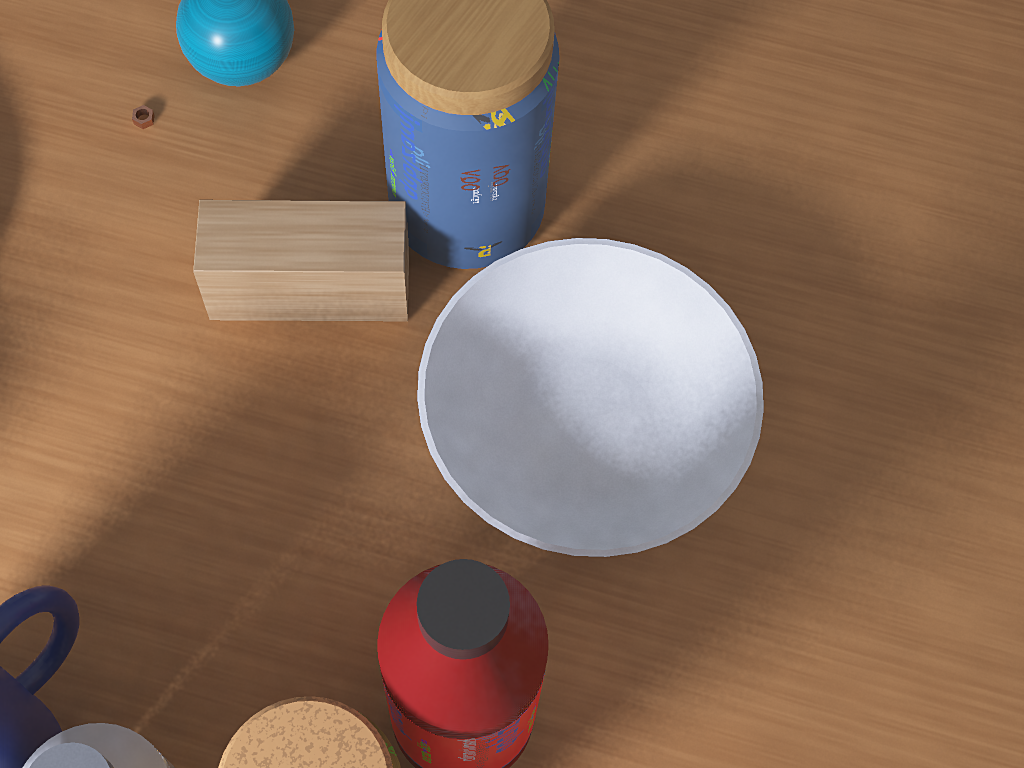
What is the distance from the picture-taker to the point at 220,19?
2.386 ft

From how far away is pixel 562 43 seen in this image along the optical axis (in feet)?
2.598

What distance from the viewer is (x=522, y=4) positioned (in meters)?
0.624

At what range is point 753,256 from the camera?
0.746 m

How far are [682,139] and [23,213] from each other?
1.060ft

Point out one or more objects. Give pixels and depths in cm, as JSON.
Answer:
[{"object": "nut", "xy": [140, 112], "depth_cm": 76.5}, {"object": "bowl", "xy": [590, 397], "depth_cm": 70.9}]

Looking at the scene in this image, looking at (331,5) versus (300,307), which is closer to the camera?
(300,307)

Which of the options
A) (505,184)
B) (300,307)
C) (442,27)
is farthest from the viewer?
(300,307)

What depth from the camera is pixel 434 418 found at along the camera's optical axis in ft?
2.203

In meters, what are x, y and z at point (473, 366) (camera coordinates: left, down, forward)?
(0.017, -0.008, 0.701)

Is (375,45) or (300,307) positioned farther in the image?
(375,45)

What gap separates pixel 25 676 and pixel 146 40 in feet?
1.096

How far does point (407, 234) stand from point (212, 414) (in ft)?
0.399

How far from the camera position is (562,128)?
771 millimetres

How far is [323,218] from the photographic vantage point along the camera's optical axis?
2.264 ft

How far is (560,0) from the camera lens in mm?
803

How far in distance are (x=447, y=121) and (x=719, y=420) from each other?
183 millimetres

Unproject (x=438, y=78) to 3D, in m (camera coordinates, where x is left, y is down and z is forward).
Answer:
(0.029, -0.120, 0.609)
